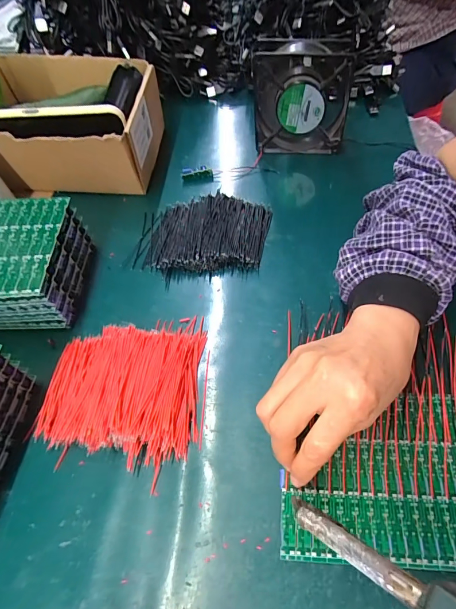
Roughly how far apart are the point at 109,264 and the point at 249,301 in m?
0.169

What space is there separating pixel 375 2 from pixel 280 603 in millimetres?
756

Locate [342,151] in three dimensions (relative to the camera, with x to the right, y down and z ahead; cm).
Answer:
(16.4, -21.0, 49.5)

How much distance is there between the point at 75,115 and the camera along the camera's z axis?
42.2 cm

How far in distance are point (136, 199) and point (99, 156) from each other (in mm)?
64

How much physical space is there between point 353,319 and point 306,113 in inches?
12.64

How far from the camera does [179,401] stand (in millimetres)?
302

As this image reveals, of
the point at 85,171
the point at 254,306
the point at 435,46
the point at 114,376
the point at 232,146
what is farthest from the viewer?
the point at 435,46

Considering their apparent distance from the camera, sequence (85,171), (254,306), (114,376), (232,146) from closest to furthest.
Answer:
1. (114,376)
2. (254,306)
3. (85,171)
4. (232,146)

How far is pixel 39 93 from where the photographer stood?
552 millimetres

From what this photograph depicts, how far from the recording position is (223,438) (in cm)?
29.0

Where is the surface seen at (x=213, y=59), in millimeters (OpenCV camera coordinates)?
(-18, -386, 602)

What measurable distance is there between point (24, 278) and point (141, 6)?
0.440 meters

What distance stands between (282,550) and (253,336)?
0.605 ft

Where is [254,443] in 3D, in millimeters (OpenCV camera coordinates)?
(24, 120, 283)

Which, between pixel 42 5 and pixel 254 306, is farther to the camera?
pixel 42 5

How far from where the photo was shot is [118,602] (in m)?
0.232

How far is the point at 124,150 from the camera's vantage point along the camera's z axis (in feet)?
1.410

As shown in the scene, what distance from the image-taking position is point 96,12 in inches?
20.45

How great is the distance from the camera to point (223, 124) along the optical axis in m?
0.570

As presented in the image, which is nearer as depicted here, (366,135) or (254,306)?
(254,306)

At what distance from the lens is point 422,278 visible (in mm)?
269

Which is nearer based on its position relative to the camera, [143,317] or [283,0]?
[143,317]
